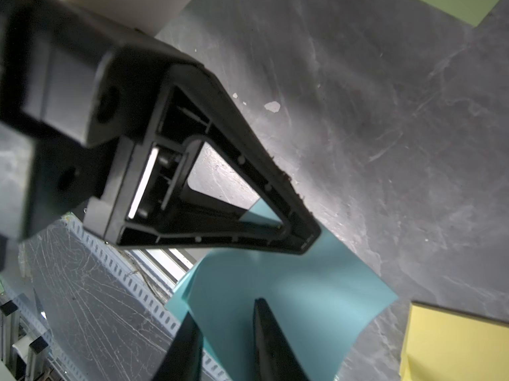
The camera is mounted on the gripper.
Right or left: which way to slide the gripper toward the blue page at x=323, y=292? right
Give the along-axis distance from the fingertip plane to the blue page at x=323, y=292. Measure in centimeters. 0.8
